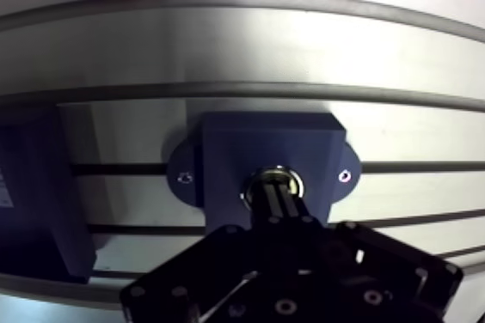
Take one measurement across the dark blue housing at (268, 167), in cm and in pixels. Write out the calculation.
Actual size ≈ 11.6 cm
Opposite edges: (166, 176), (359, 160)
Apparent size = √((359 − 166)² + (176 − 160)²) = 194 px
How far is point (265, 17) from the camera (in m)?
0.156
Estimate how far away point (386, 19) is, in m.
0.156
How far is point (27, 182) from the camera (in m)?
0.197
